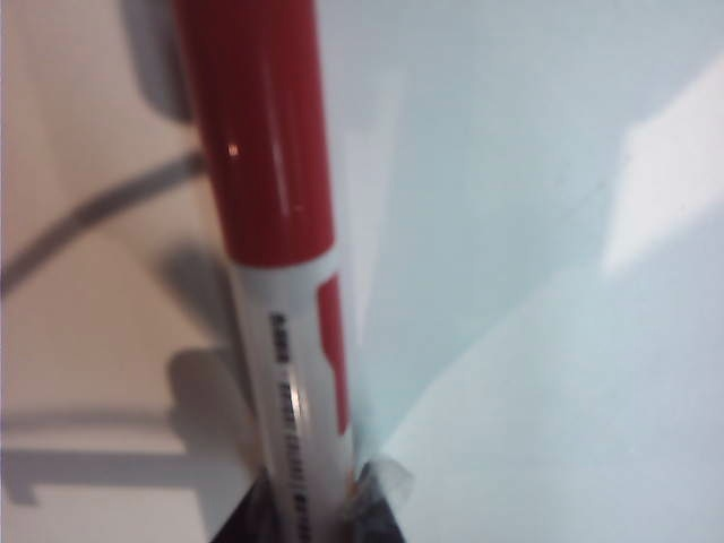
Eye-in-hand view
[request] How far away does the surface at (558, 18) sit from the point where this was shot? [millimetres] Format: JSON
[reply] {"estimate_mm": 71}
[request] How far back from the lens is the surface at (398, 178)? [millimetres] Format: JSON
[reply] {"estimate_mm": 83}
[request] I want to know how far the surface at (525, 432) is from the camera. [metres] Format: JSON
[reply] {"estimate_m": 0.108}
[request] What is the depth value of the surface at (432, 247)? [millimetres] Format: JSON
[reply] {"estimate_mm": 88}
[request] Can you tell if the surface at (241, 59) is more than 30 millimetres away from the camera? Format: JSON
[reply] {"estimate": true}
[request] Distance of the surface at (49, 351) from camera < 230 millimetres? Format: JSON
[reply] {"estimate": true}
